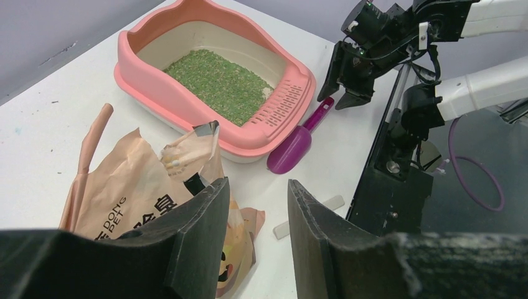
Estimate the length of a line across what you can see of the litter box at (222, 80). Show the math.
Actual size ≈ 34.9 cm
Endpoints: (137, 24), (293, 128)
Size in the image = √((293 − 137)² + (128 − 24)²) = 187 px
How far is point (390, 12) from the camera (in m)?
0.410
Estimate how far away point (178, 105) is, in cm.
45.5
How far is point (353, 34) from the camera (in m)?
0.427
